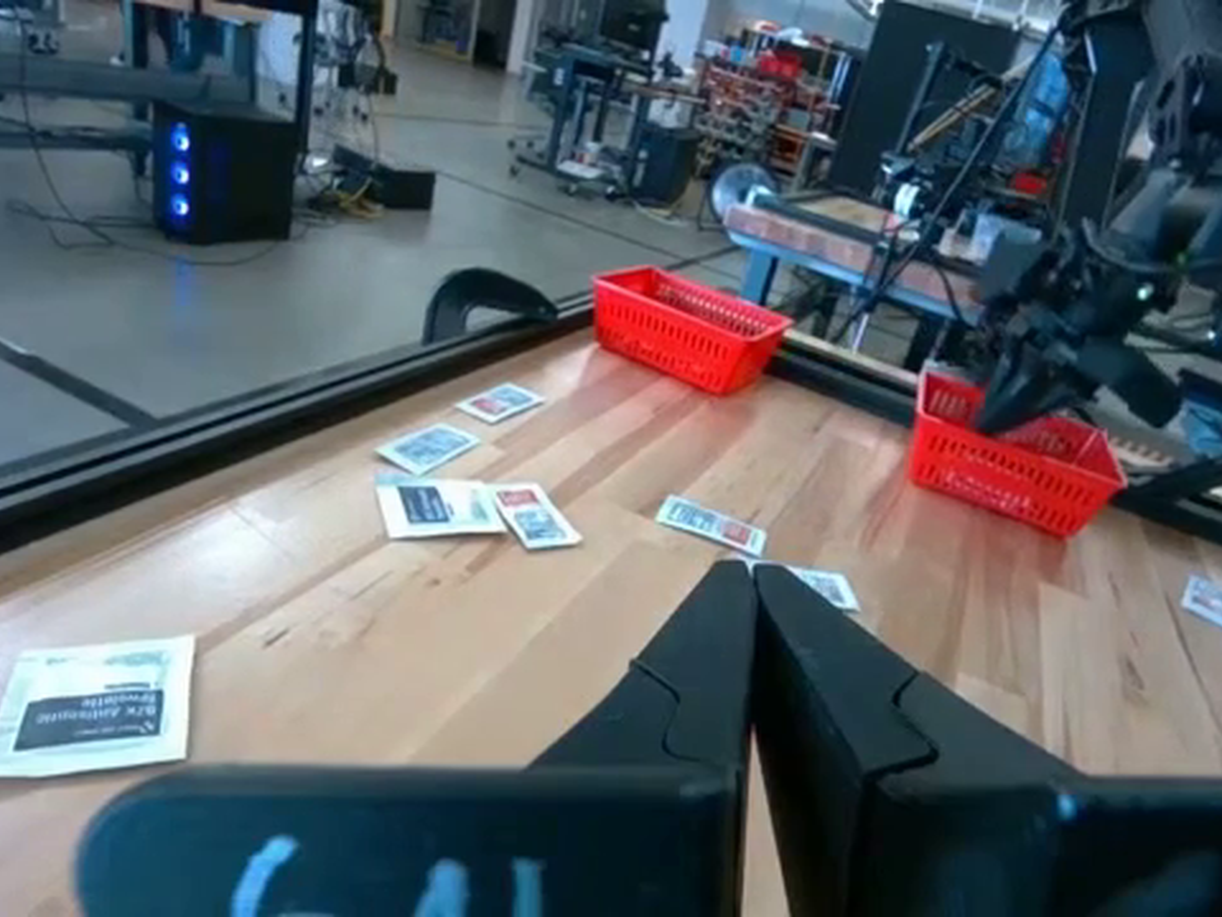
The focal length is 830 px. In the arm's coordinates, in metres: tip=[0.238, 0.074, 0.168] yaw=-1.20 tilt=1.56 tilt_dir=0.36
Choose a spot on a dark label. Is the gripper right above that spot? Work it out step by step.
Dark label: at (64, 722)
Where the gripper would land: below the picture
Gap right in the picture ≈ -0.169 m
Gap up in the picture ≈ 0.112 m
Picture right, in the arm's axes = (cos(yaw), sin(yaw)) = (cos(-1.20), sin(-1.20)) = (0.362, -0.932)
Picture up, in the arm's axes = (-sin(yaw), cos(yaw)) = (0.932, 0.362)
Move = gap right × picture right + gap up × picture up = -0.169 × (0.362, -0.932) + 0.112 × (0.932, 0.362) = (0.043, 0.198) m
Target = tip + move = (0.238, 0.074) + (0.043, 0.198) = (0.281, 0.272) m
Distance to move = √(0.043² + 0.198²) = 0.203 m
Lined up (within 0.02 m)? 0.203 ≥ 0.02, so no
